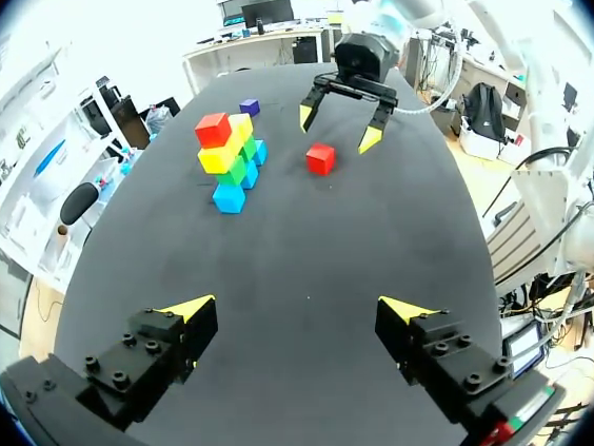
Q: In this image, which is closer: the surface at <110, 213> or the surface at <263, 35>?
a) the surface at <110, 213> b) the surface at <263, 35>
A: a)
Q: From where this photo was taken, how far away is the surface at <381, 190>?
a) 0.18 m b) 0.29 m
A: b)
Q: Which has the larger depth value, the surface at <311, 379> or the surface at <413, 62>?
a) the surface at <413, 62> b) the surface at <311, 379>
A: a)
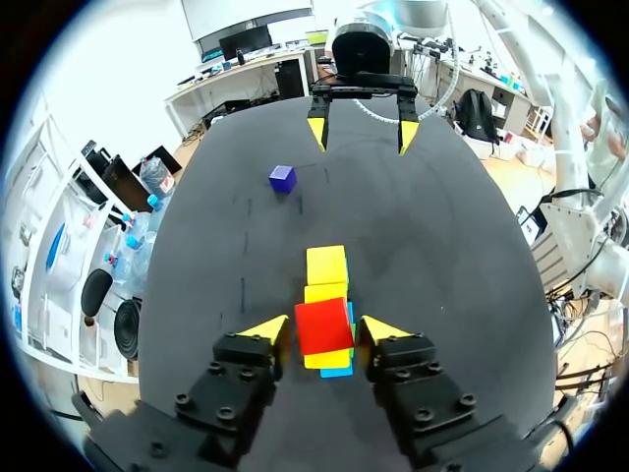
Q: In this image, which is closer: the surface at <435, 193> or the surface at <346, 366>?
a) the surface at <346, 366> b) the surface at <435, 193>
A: a)
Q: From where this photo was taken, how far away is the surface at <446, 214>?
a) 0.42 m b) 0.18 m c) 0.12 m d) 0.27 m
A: d)
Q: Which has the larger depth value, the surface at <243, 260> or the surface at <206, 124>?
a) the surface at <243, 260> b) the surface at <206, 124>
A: b)
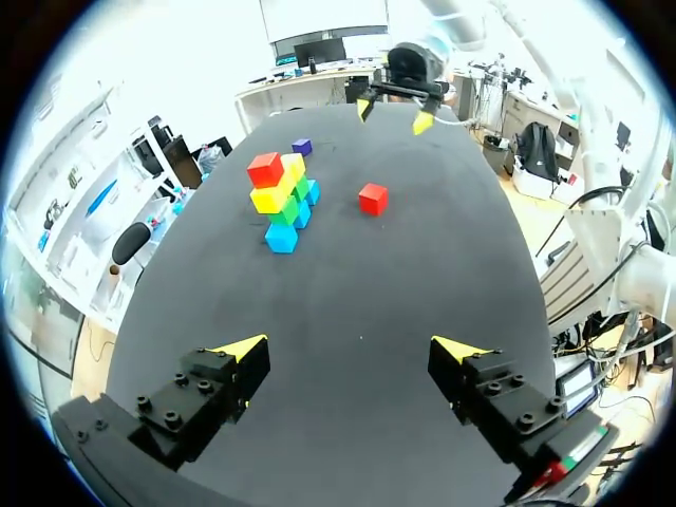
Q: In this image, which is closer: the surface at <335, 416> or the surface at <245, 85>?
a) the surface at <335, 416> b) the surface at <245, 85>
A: a)
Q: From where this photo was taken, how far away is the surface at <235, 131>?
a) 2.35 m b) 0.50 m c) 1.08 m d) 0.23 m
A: a)
